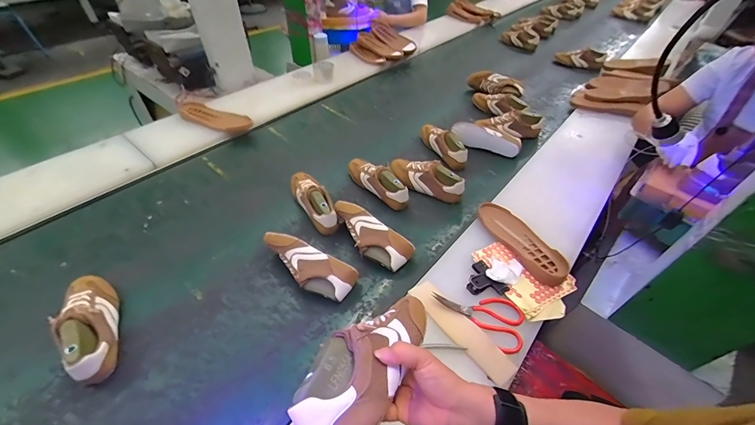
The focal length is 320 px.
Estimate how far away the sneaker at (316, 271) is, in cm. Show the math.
Opposite edges: (263, 238), (353, 286)
True size across the view: about 23.7 cm
Size in the image = sqrt((353 - 263)^2 + (286 - 238)^2) = 102 px
Distance from the camera = focal length * true size / size in the image = 320 * 23.7 / 102 = 74.4 cm
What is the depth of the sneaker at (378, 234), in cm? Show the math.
Opposite edges: (334, 205), (409, 259)
True size across the view: about 23.5 cm
Size in the image = sqrt((409 - 334)^2 + (259 - 205)^2) = 92 px
Distance from the camera = focal length * true size / size in the image = 320 * 23.5 / 92 = 81.7 cm
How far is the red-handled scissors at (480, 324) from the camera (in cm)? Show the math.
Opposite edges: (434, 292), (513, 354)
True size across the view: about 20.6 cm
Size in the image = sqrt((513 - 434)^2 + (354 - 292)^2) = 100 px
Distance from the camera = focal length * true size / size in the image = 320 * 20.6 / 100 = 65.9 cm
